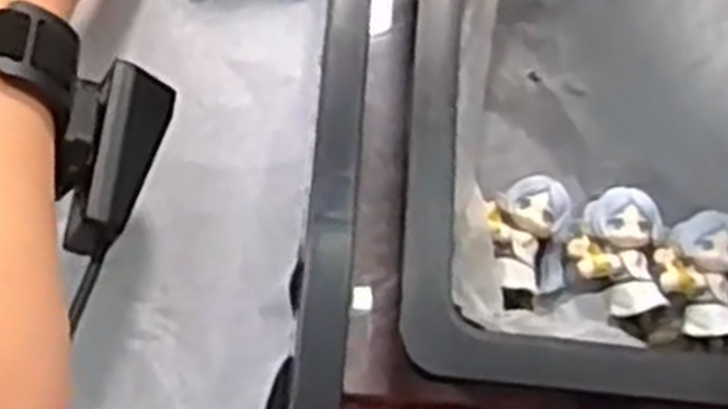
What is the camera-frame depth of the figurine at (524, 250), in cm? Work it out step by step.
Opposite edges: (523, 179), (545, 298)
Real size parallel to the image plane ≈ 4.9 cm
Size in the image = √((545 − 523)² + (298 − 179)²) = 121 px
Focal length ≈ 1090 px
Depth = focal length × real size ÷ size in the image = 1090 × 4.9 ÷ 121 = 44.1 cm
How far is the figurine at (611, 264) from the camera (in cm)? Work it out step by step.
Opposite edges: (633, 188), (643, 341)
Real size parallel to the image plane ≈ 6.2 cm
Size in the image = √((643 − 633)² + (341 − 188)²) = 153 px
Depth = focal length × real size ÷ size in the image = 1090 × 6.2 ÷ 153 = 44.2 cm
